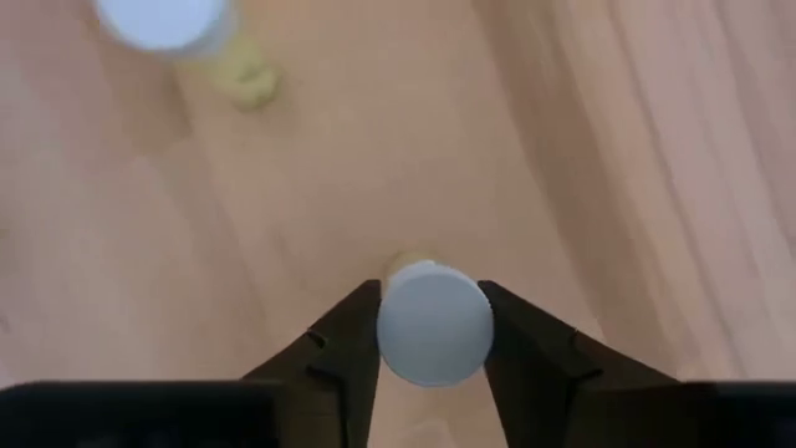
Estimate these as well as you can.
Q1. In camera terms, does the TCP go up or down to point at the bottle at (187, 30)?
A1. up

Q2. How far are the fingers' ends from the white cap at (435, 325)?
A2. about 2.1 cm

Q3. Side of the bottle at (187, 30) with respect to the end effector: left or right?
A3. left

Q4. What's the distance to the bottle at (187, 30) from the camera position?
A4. about 8.5 cm

